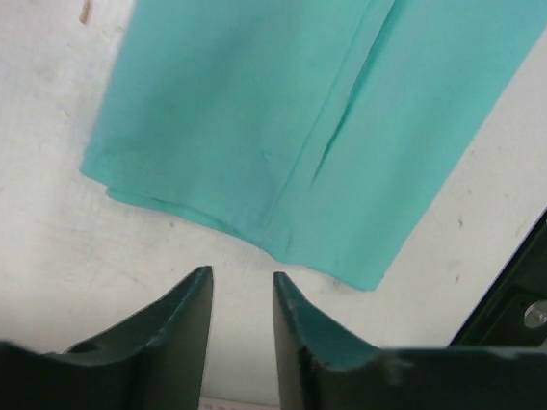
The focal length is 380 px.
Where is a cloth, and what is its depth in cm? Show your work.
Position in the image: (299, 127)
Opposite edges: (129, 28), (465, 146)
Apparent span = √((465 - 129)² + (146 - 28)²) = 356 px
Real span ≈ 22.5 cm
Depth = focal length × real span / apparent span = 380 × 22.5 / 356 = 24.0 cm
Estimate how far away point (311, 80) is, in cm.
22.2
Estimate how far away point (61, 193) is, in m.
0.22
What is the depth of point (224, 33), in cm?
20.4
